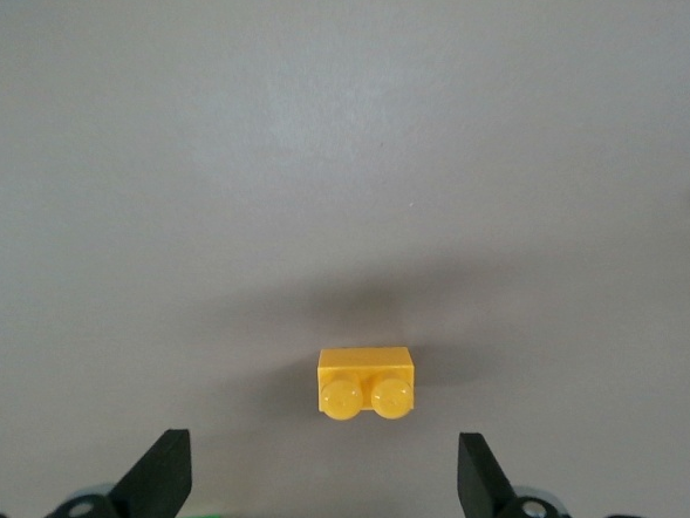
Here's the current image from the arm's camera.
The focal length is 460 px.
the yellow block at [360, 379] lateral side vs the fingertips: right
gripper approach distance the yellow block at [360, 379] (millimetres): 127
